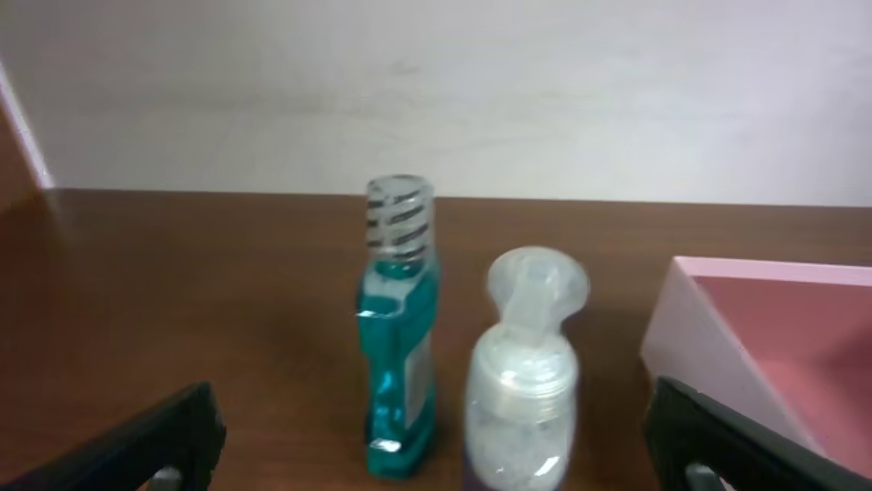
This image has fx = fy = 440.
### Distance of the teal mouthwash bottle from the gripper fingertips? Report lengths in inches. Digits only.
4.2

